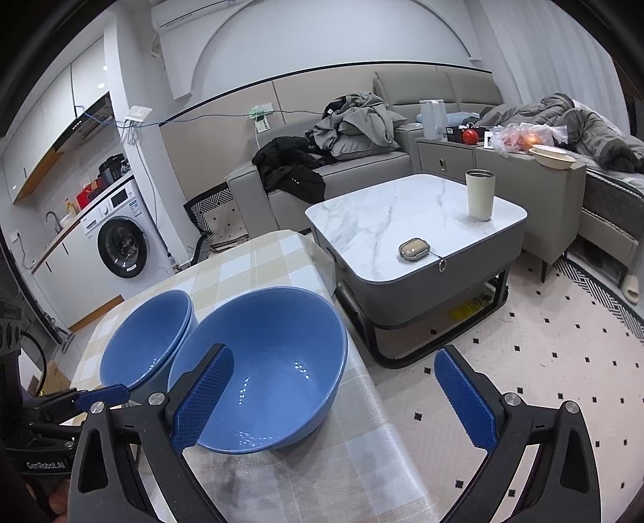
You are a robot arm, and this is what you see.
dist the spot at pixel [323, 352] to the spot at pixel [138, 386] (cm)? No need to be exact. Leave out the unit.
21

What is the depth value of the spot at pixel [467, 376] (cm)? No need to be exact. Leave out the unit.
8

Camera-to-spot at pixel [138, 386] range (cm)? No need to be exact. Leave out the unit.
18

